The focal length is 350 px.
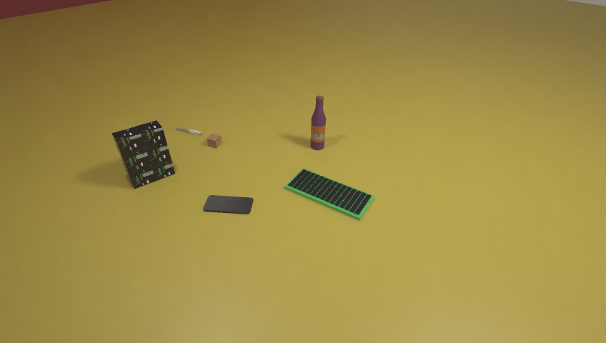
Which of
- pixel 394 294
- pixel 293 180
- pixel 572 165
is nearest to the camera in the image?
pixel 394 294

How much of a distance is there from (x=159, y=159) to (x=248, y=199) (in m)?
0.360

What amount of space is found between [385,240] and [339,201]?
0.686ft

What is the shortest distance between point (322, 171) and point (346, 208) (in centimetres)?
23.0

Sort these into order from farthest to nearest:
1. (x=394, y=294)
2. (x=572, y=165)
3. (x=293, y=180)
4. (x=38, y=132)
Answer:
(x=38, y=132) > (x=572, y=165) > (x=293, y=180) > (x=394, y=294)

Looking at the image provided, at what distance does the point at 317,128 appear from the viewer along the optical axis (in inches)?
55.10

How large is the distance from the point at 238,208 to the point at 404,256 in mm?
559

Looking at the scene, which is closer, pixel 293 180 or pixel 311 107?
pixel 293 180

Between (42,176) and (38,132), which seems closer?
(42,176)

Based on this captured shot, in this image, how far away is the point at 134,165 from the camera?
1.208m

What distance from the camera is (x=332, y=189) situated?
1.249 meters

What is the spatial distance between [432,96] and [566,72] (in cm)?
102.0

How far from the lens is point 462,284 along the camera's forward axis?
0.966 meters

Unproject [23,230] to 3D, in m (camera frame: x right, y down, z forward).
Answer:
(-0.886, 0.187, 1.095)

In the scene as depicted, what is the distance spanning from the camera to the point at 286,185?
126.5cm

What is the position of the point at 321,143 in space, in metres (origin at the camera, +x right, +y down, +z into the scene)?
(0.080, -0.116, 1.454)

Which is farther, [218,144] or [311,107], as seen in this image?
[311,107]

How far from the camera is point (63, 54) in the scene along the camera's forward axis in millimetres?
2279

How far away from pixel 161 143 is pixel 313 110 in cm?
78.3

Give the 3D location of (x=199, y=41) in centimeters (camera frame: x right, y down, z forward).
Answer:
(-75.9, -94.6, 252.2)

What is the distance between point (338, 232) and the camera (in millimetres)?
1109

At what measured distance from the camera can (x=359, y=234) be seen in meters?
1.104

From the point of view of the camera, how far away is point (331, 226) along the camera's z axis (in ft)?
3.709
